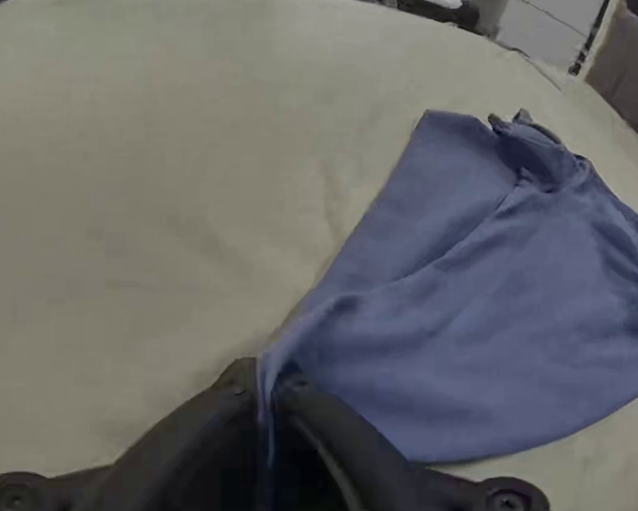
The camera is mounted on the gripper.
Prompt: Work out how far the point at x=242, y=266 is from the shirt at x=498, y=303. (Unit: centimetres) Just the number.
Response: 17.5

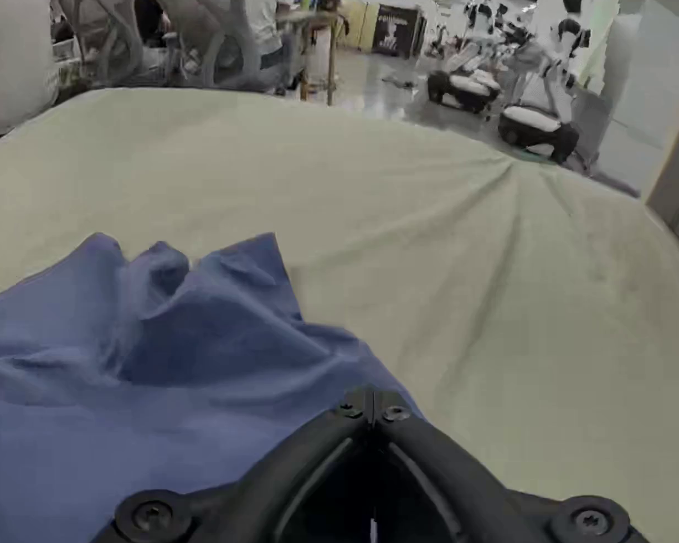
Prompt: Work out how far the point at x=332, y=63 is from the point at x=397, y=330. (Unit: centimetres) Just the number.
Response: 233.7

